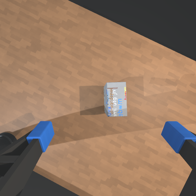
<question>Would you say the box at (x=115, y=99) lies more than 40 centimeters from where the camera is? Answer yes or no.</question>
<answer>no</answer>
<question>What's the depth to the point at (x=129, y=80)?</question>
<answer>32.1 centimeters</answer>
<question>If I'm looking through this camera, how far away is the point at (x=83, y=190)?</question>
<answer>31.2 centimeters</answer>
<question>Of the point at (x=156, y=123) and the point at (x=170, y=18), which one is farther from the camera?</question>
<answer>the point at (x=170, y=18)</answer>
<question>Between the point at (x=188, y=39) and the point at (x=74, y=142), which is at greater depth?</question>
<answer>the point at (x=188, y=39)</answer>
